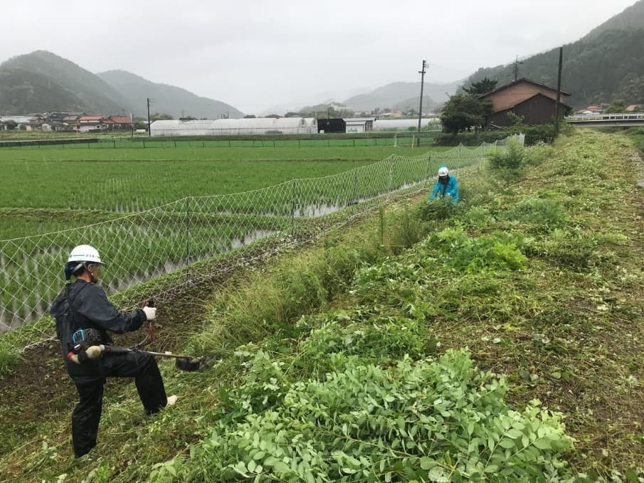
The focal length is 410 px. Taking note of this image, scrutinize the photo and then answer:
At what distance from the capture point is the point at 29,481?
2869 millimetres

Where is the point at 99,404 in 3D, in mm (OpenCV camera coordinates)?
(-1784, 1310, 3283)

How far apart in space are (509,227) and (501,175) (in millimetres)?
7792

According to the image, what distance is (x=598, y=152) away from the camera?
14953mm

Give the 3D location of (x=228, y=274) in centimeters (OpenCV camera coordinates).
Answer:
(-157, 55, 689)

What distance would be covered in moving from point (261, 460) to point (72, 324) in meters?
2.02

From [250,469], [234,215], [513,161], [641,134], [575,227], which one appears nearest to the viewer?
[250,469]

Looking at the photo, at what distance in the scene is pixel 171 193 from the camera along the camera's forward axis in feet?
44.7

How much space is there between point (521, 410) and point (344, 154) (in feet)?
91.7

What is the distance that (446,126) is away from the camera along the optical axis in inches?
1497

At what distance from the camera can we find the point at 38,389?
4133mm

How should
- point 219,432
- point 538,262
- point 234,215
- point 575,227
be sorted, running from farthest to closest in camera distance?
point 234,215 > point 575,227 > point 538,262 > point 219,432

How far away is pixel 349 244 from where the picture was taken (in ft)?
21.4

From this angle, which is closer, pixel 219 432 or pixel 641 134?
pixel 219 432

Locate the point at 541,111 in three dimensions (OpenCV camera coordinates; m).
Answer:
(21.46, -12.71, 39.88)

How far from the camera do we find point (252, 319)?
4297mm

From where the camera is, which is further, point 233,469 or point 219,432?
point 219,432

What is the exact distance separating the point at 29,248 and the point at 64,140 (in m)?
49.9

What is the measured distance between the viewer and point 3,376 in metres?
4.28

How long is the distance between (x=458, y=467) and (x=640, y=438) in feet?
3.65

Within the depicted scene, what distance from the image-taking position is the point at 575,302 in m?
3.64

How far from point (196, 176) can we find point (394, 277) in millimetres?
15316

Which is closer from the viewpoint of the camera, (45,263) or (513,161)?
(45,263)
